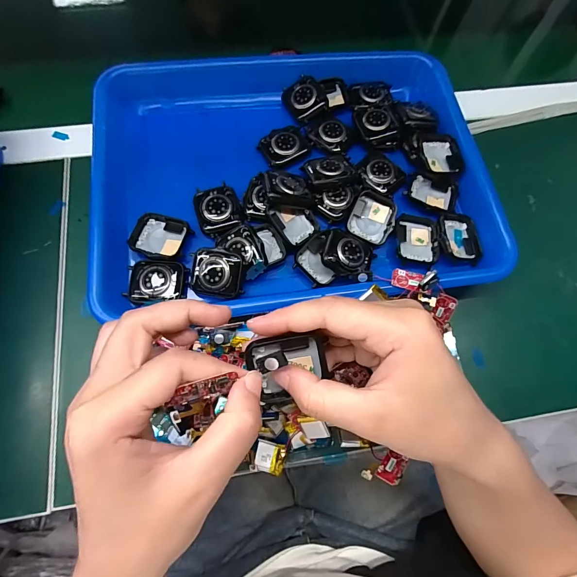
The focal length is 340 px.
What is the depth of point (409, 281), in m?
0.25
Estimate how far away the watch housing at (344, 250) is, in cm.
26.6
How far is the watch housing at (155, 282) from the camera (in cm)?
25.8
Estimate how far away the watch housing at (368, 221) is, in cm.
28.9
